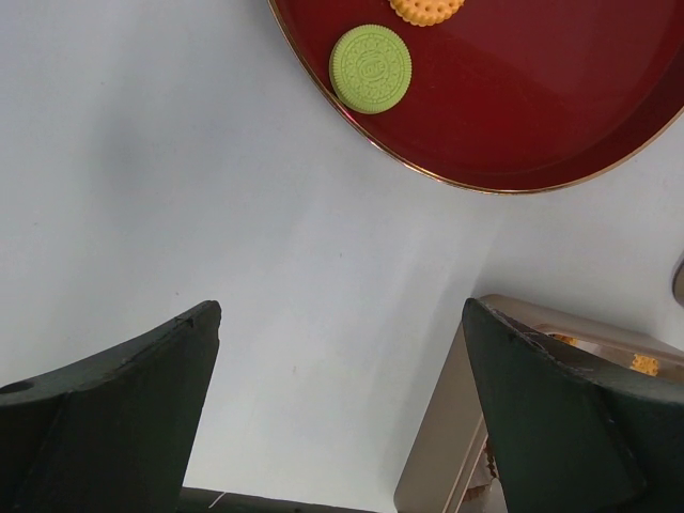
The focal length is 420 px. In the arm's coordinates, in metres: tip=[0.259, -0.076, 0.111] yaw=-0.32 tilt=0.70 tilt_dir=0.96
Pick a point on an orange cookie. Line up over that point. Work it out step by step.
Orange cookie: at (417, 16)
Where the gripper would land: (302, 254)
Error right in the picture: about 0.063 m
Error up in the picture: about 0.128 m
Picture right, in the arm's axes = (cos(yaw), sin(yaw)) = (cos(-0.32), sin(-0.32)) = (0.949, -0.315)
Picture up, in the arm's axes = (-sin(yaw), cos(yaw)) = (0.315, 0.949)
Move = error right * picture right + error up * picture up = 0.063 * (0.949, -0.315) + 0.128 * (0.315, 0.949) = (0.100, 0.102) m
New position = tip + move = (0.259, -0.076) + (0.100, 0.102) = (0.359, 0.026) m
Distance to move = sqrt(0.100^2 + 0.102^2) = 0.143 m
Lined up before the move (within 0.02 m)? 0.143 >= 0.02, so no
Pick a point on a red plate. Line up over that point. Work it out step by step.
Red plate: at (532, 95)
Where the gripper would land: (302, 254)
Error right in the picture: about 0.143 m
Error up in the picture: about 0.093 m
Picture right, in the arm's axes = (cos(yaw), sin(yaw)) = (cos(-0.32), sin(-0.32)) = (0.949, -0.315)
Picture up, in the arm's axes = (-sin(yaw), cos(yaw)) = (0.315, 0.949)
Move = error right * picture right + error up * picture up = 0.143 * (0.949, -0.315) + 0.093 * (0.315, 0.949) = (0.165, 0.043) m
New position = tip + move = (0.259, -0.076) + (0.165, 0.043) = (0.424, -0.033) m
Distance to move = sqrt(0.165^2 + 0.043^2) = 0.171 m
Lined up before the move (within 0.02 m)? 0.171 >= 0.02, so no
